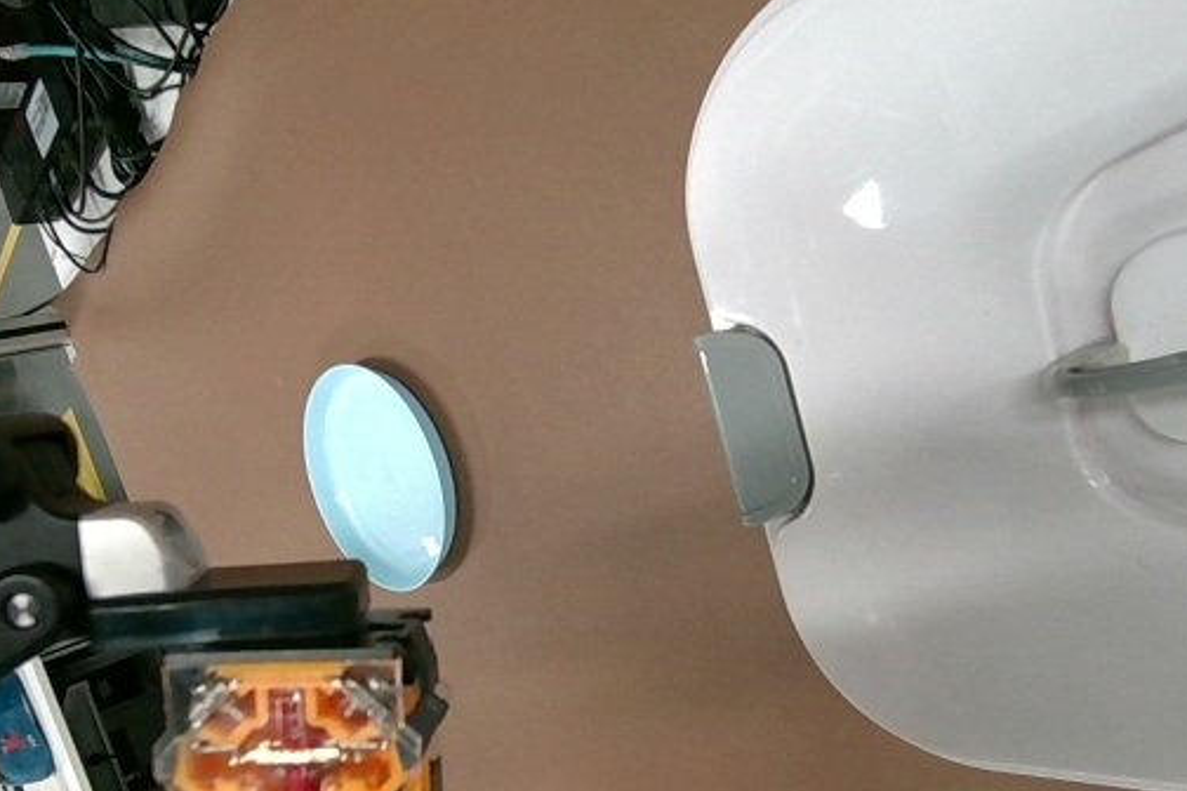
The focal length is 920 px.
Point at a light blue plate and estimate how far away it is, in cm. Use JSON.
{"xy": [378, 455], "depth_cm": 73.0}
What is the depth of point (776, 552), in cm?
30.9
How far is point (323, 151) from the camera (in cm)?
68.2
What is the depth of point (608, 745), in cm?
63.9
